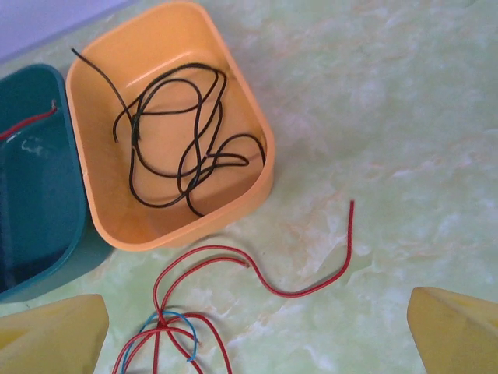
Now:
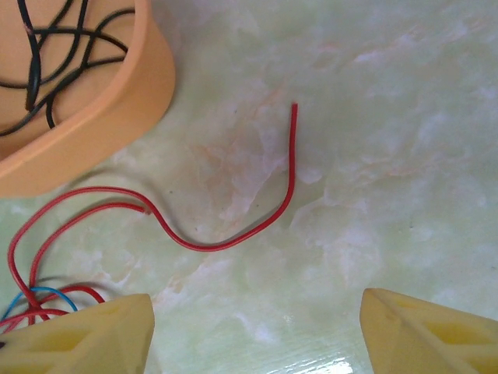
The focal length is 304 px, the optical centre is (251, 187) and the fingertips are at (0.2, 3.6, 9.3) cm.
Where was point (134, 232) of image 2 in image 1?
[236, 279]
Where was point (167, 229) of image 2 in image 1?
[261, 279]
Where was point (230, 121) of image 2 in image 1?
[307, 208]
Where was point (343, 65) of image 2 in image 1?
[385, 177]
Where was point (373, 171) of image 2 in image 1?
[407, 250]
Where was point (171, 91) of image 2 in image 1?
[270, 187]
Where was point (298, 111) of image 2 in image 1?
[354, 206]
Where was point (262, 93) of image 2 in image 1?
[330, 192]
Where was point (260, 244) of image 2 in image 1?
[325, 295]
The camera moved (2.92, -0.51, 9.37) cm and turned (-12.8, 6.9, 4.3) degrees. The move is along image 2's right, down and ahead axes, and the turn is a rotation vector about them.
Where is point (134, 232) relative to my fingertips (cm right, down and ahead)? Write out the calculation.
Match in image 1: (236, 279)
Lens distortion: small
Corrected for the turn = (236, 279) rotated by (12.8, -6.9, -4.3) degrees = (204, 211)
Disparity in x = 204 - 134 = 70 px
Pixels from centre = 204 - 251 = -47 px
Depth = (focal length * move right - pixels from centre * move ahead) / disparity = (304 * 2.92 - (-47) * 9.37) / 70 = (887.68 - (-440.39)) / 70 = 1328.07 / 70 = 19.0 cm
Right of the camera = (x - centre x) * depth / focal length = (134 - 251) * 19.0 / 304 = -7.3 cm
Down from the camera = (y - centre y) * depth / focal length = (232 - 187) * 19.0 / 304 = 2.8 cm
Offset = (right, down, depth) - fingertips = (-7.3, 2.8, 19.0) - (0.2, 3.6, 9.3) = (-7.5, -0.8, 9.7) cm
If I closed now, would that point be between the fingertips? no
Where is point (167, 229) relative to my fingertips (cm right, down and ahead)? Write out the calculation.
Match in image 1: (261, 279)
Lens distortion: small
Corrected for the turn = (261, 279) rotated by (12.8, -6.9, -4.3) degrees = (229, 209)
Disparity in x = 229 - 167 = 62 px
Pixels from centre = 229 - 251 = -22 px
Depth = (focal length * move right - pixels from centre * move ahead) / disparity = (304 * 2.92 - (-22) * 9.37) / 62 = (887.68 - (-206.14)) / 62 = 1093.82 / 62 = 17.6 cm
Right of the camera = (x - centre x) * depth / focal length = (167 - 251) * 17.6 / 304 = -4.9 cm
Down from the camera = (y - centre y) * depth / focal length = (229 - 187) * 17.6 / 304 = 2.4 cm
Offset = (right, down, depth) - fingertips = (-4.9, 2.4, 17.6) - (0.2, 3.6, 9.3) = (-5.1, -1.2, 8.3) cm
If I closed now, would that point be between the fingertips? no
